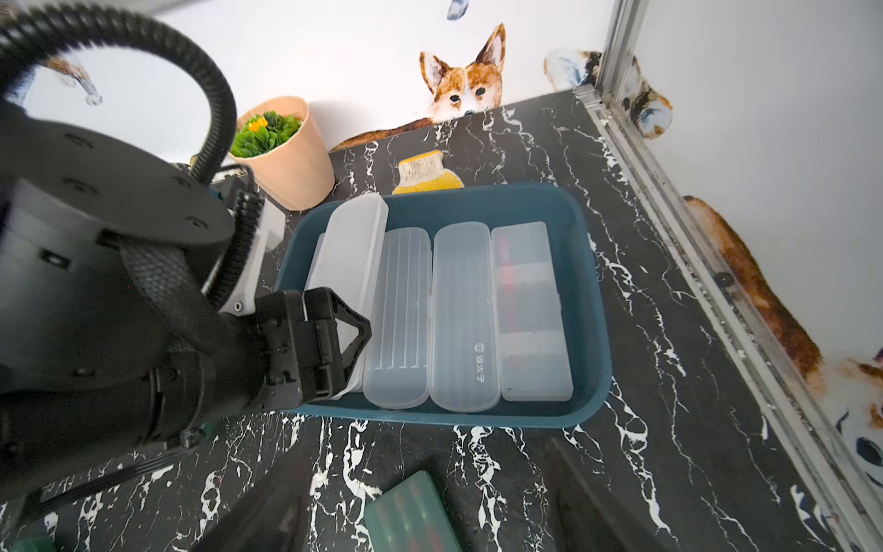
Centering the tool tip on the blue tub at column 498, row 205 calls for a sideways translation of 8.3 cm to the right.
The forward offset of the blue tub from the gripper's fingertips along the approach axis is 31.8 cm.
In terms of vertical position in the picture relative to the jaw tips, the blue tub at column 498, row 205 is further up.
